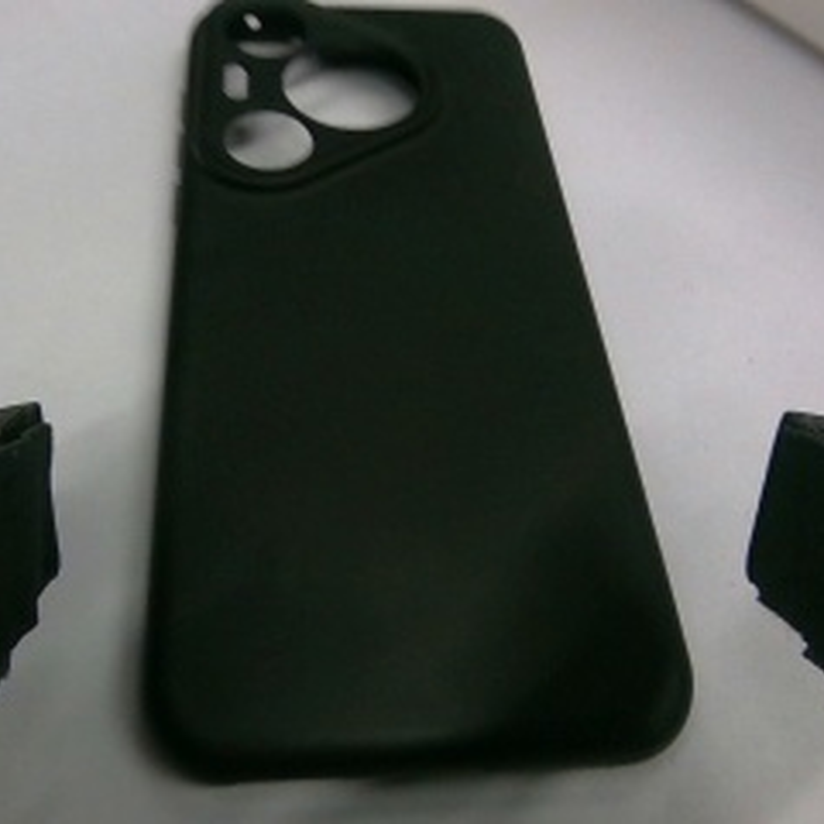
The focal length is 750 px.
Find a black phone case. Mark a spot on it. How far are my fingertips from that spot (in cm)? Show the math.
Where the fingertips would meet: pixel (396, 462), depth ≈ 11.4 cm
Black phone case: pixel (410, 619), depth ≈ 10.5 cm
Forward = object depth - fingertip depth = 10.5 - 11.4 = -0.9 cm
Right of the fingertips ≈ 0.1 cm
Down from the fingertips ≈ 2.2 cm
Straight-line distance = √(forward² + right² + down²) = √((-0.9)² + 0.1² + 2.2²) = 2.4 cm
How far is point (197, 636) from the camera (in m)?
0.102
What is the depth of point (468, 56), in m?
0.168
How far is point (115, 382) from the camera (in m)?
0.132
